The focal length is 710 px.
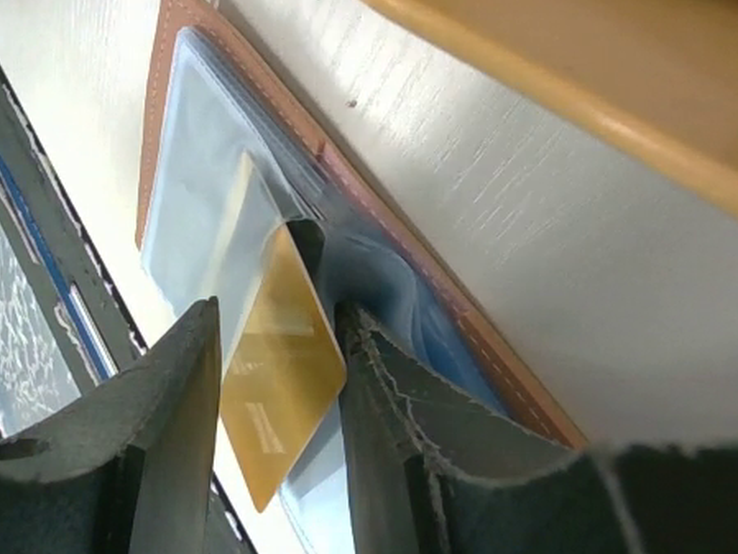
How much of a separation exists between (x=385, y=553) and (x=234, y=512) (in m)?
0.184

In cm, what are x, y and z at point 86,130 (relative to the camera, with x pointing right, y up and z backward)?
(-10.6, 5.5, -25.3)

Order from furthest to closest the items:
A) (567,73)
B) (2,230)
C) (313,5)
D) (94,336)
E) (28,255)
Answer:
(2,230) → (28,255) → (94,336) → (313,5) → (567,73)

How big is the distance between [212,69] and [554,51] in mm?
110

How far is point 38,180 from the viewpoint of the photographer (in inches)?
12.70

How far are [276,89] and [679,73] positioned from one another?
101 millimetres

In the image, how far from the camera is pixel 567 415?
0.119m

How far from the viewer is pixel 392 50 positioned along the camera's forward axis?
12.1 cm

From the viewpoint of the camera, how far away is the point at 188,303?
20.1 centimetres

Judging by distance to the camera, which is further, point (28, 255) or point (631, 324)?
point (28, 255)

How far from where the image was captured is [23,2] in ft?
0.863

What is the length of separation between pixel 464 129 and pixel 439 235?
2.1cm

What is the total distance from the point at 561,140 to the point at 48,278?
0.316 meters

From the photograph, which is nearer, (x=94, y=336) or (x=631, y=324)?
(x=631, y=324)

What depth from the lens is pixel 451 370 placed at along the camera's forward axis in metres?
0.126

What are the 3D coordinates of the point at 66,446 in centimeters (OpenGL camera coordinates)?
(-3.1, -1.8, -7.1)

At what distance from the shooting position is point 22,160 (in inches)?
13.10

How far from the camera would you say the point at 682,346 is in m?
0.100

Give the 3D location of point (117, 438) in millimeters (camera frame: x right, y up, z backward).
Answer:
(-28, -18, -76)

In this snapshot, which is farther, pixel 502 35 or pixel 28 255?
pixel 28 255

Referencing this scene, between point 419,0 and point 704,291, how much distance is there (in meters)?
0.059

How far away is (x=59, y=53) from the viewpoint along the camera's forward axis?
0.247m

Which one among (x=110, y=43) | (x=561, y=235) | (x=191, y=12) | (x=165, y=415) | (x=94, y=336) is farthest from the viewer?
(x=94, y=336)
